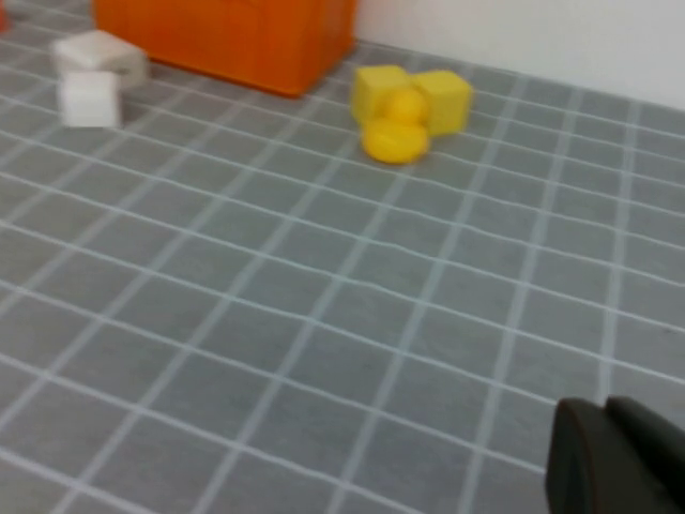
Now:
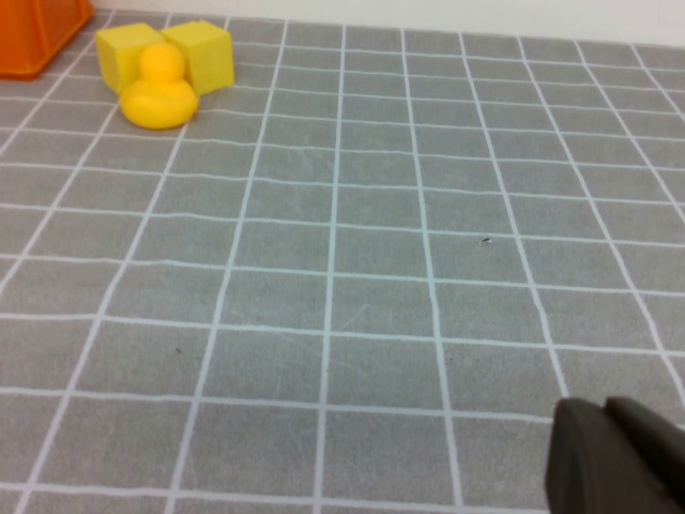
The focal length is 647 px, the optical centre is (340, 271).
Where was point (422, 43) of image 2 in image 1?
[653, 118]
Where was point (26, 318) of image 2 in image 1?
[260, 306]
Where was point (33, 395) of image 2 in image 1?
[256, 370]
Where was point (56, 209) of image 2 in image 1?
[295, 219]
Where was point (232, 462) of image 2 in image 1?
[396, 471]
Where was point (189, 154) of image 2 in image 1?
[410, 191]
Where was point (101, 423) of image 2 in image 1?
[301, 407]
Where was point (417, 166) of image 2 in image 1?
[620, 243]
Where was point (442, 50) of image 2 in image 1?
[674, 128]
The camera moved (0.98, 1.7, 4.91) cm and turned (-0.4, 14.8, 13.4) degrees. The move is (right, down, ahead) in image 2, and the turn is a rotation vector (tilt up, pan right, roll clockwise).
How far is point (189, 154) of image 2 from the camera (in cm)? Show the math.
Same point in image 1: (410, 191)
Lens distortion: small
Without the rotation = (410, 191) rotated by (0.4, -14.8, -13.4) degrees = (222, 191)
Shift in y = 191 - 154 = 37 px
Pixels from centre = 191 - 271 = -80 px
Depth = (focal length · move down - pixels from centre · move ahead) / shift = (647 · 1.7 - (-80) · 4.91) / 37 = (1099.9 - (-392.8)) / 37 = 1492.7 / 37 = 40.3 cm
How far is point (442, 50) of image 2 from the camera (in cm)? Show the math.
Same point in image 1: (674, 128)
Lens distortion: small
Without the rotation = (674, 128) rotated by (0.4, -14.8, -13.4) degrees = (447, 86)
Shift in y = 86 - 50 = 36 px
Pixels from centre = 86 - 271 = -185 px
Depth = (focal length · move down - pixels from centre · move ahead) / shift = (647 · 1.7 - (-185) · 4.91) / 36 = (1099.9 - (-908.35)) / 36 = 2008.25 / 36 = 55.8 cm
